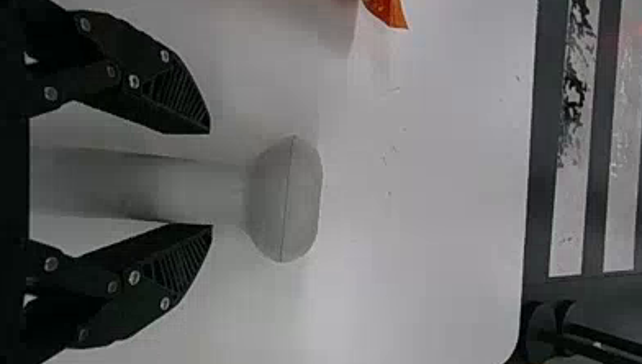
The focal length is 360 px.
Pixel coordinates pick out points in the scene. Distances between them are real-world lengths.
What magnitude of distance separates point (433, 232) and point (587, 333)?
2.333m

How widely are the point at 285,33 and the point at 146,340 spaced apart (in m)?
0.207

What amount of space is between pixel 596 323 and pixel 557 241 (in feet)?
2.702

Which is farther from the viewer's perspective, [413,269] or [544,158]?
[544,158]

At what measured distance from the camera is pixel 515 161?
0.395 meters

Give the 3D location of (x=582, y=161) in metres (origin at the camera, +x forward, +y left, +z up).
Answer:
(2.143, -1.605, 0.126)

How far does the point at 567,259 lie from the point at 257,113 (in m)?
2.435

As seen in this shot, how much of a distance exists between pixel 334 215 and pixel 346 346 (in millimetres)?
102

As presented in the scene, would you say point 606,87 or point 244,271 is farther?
point 606,87

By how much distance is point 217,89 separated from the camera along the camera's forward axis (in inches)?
8.52

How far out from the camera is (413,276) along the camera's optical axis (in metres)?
0.312

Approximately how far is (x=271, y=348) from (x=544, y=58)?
7.194 feet

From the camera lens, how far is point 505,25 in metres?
0.379

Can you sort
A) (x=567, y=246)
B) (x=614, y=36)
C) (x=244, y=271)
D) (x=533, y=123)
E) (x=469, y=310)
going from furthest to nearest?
(x=614, y=36) → (x=567, y=246) → (x=533, y=123) → (x=469, y=310) → (x=244, y=271)

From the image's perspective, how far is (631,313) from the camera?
2640 millimetres

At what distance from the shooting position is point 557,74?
6.426 feet

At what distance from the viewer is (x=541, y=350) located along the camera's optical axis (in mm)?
1852

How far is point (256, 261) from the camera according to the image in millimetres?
233

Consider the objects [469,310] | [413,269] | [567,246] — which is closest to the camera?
[413,269]

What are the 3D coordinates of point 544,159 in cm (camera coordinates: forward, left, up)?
(190.1, -121.4, 12.0)

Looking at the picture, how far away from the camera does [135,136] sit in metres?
0.194

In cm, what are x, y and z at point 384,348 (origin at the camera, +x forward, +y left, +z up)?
(29.5, -5.2, -13.8)
